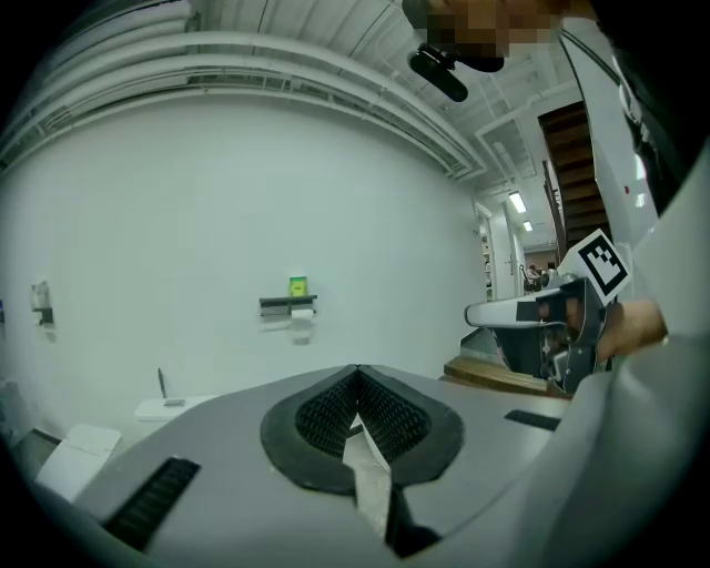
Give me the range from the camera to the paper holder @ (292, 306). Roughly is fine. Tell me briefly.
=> Depth: 89 centimetres.
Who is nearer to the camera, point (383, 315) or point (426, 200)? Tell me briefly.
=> Point (383, 315) sits closer.
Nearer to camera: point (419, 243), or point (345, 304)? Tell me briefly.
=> Should be point (345, 304).
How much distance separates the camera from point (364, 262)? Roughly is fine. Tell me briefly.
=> Depth: 113 centimetres.
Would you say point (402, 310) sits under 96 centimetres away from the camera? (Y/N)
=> N
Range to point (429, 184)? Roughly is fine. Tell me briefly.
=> Around 163 centimetres.
